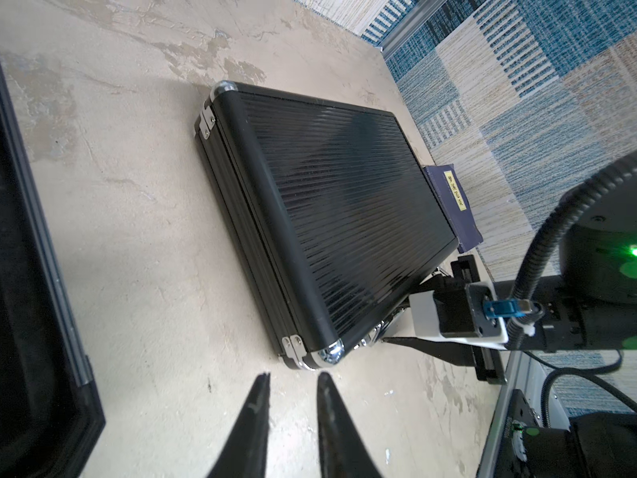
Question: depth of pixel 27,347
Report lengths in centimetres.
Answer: That's 9.6 centimetres.

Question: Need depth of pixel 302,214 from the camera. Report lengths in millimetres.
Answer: About 205 millimetres.

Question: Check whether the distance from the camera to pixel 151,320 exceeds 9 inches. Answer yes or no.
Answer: No

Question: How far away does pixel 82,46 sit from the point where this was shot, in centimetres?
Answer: Roughly 18.5 centimetres from the viewpoint.

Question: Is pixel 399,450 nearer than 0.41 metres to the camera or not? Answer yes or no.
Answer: Yes

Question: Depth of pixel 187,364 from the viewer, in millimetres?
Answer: I'd estimate 168 millimetres.

